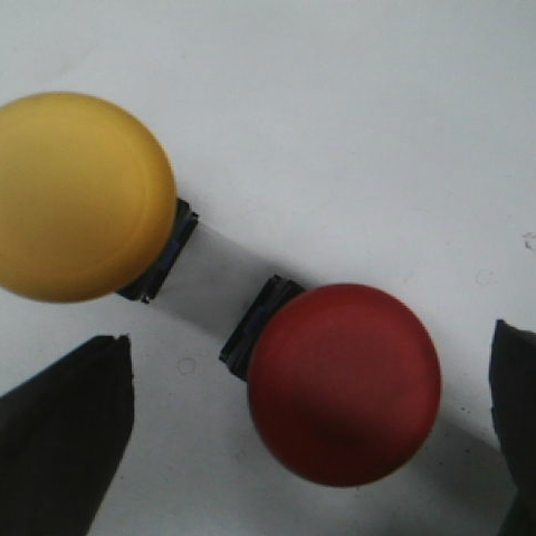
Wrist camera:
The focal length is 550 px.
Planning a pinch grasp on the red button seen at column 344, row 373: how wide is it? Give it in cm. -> Best guess: 3.8 centimeters.
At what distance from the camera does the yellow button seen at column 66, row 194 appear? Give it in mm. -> Approximately 98 millimeters.
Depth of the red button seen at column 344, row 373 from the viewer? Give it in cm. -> I'd say 10.5 centimeters.
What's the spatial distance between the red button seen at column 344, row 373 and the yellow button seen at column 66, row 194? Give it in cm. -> About 6.1 centimeters, straight-line.
